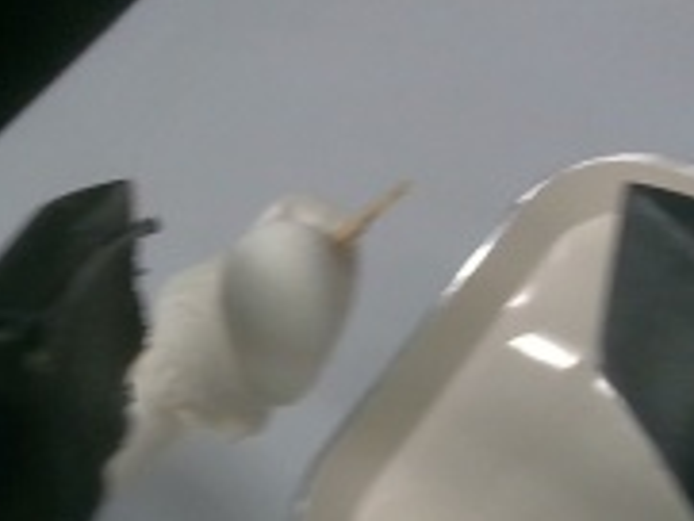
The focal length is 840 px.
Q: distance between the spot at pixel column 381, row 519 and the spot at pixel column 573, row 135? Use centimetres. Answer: 14.0 centimetres
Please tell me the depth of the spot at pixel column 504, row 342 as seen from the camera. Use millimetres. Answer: 246 millimetres
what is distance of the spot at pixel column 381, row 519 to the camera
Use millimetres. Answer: 230 millimetres
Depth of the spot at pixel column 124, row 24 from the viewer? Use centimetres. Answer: 48.2 centimetres
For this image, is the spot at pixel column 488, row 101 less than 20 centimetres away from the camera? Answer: no
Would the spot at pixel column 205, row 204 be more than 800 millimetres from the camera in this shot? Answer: no
